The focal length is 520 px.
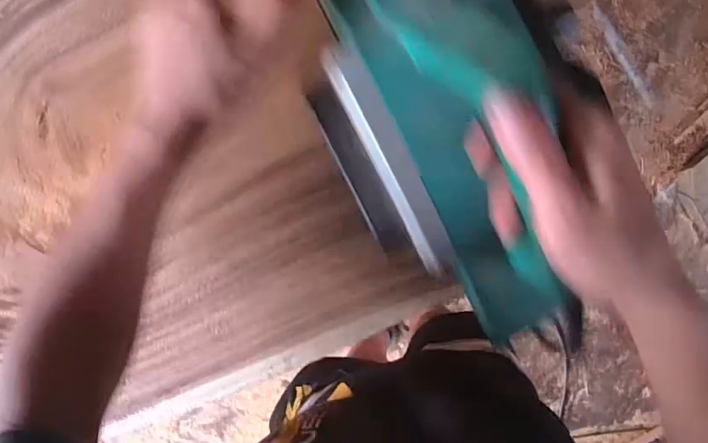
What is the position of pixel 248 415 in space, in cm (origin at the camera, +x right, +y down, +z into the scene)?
(-30.8, 56.9, 142.0)

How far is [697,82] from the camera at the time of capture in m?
1.341

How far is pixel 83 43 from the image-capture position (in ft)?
1.210

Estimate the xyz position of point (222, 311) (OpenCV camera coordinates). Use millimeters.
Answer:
(-103, 72, 400)

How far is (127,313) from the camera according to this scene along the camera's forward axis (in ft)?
1.015

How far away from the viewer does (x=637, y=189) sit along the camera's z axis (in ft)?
0.697

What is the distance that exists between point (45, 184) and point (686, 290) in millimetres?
457

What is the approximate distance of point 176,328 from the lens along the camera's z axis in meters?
0.400

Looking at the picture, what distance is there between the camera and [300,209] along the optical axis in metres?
0.394

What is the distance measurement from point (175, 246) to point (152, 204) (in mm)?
92

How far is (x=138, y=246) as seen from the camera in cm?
30.6

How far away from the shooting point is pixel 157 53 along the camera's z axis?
0.294 metres

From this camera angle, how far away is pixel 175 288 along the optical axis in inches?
15.54

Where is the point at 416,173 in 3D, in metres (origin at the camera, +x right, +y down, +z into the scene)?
(0.036, -0.028, 0.298)
